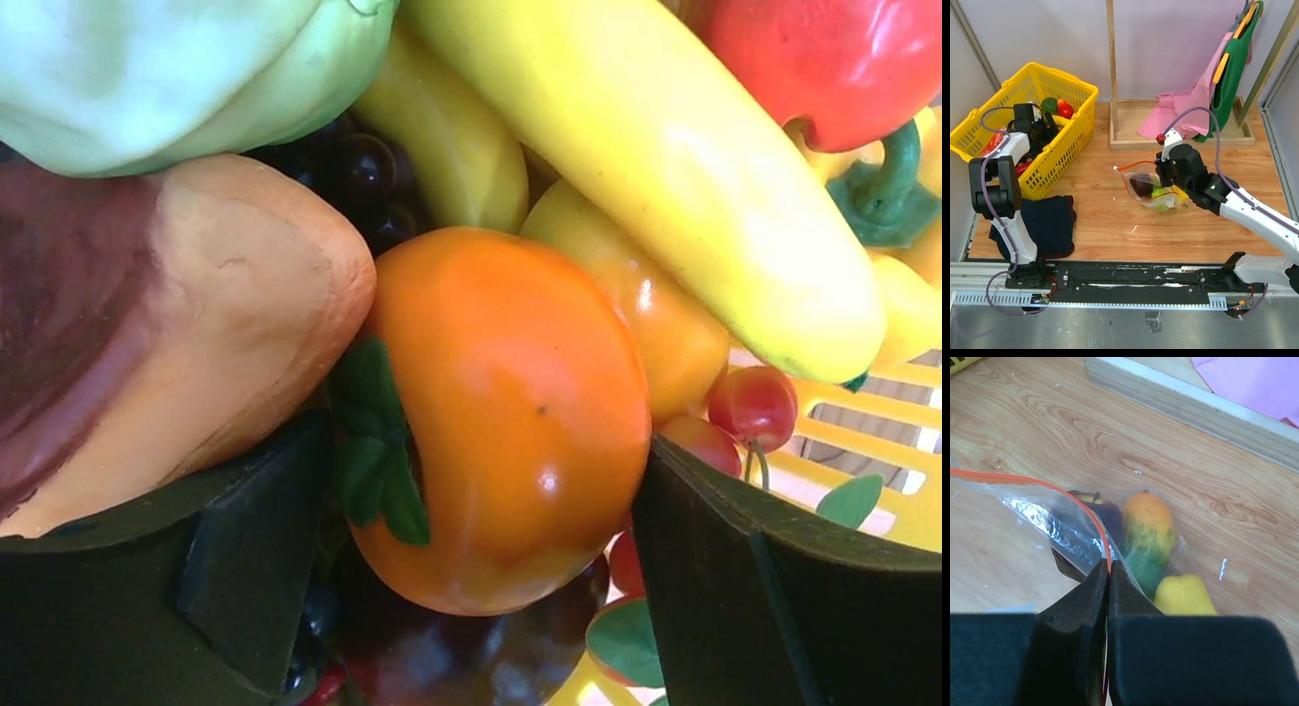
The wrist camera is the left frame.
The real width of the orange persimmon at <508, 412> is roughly 63mm.
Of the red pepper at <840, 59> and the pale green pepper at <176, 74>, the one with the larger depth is the red pepper.
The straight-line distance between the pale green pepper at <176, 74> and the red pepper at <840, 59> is 114mm.
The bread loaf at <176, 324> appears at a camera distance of 91mm.
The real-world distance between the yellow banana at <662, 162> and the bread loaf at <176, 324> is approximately 89mm.
